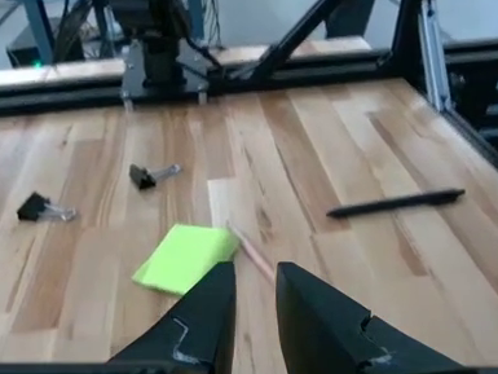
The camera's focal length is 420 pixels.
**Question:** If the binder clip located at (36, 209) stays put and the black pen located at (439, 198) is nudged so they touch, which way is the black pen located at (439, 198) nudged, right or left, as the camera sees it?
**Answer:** left

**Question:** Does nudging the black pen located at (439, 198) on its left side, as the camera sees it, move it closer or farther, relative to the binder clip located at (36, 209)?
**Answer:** farther

